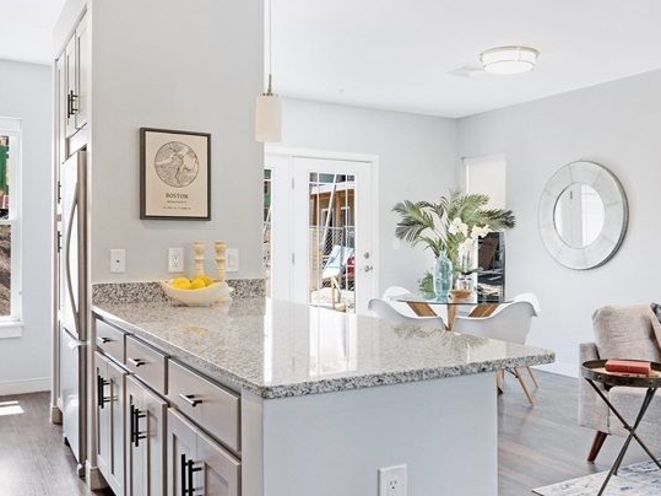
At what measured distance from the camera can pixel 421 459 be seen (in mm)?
1642

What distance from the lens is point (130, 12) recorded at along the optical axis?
3.22 metres

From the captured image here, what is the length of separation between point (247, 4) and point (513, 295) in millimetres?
4224

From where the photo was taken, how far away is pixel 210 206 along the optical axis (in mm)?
3438

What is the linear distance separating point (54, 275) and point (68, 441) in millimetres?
1125

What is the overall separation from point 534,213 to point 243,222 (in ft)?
12.2

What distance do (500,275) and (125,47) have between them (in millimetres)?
4647

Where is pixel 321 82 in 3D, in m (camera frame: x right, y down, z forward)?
(-0.07, -1.38, 5.78)

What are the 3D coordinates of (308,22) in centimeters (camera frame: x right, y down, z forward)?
(-13, -135, 416)

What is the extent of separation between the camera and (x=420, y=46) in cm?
463

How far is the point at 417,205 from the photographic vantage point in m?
6.84

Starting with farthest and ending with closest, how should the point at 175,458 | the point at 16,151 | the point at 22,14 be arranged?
the point at 16,151 → the point at 22,14 → the point at 175,458

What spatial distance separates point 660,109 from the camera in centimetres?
519

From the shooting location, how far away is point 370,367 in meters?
1.60

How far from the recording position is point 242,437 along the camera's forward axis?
1.56m

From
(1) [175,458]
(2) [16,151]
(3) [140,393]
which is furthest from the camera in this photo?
(2) [16,151]

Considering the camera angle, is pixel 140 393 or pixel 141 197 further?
pixel 141 197

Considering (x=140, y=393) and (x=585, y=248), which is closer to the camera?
(x=140, y=393)

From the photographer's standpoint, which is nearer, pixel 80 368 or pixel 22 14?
pixel 80 368

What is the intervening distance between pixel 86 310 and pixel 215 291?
700 mm

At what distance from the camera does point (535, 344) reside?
21.0ft

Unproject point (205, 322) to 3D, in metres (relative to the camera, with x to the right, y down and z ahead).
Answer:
(-0.44, 0.26, 2.48)

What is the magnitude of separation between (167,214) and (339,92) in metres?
3.18
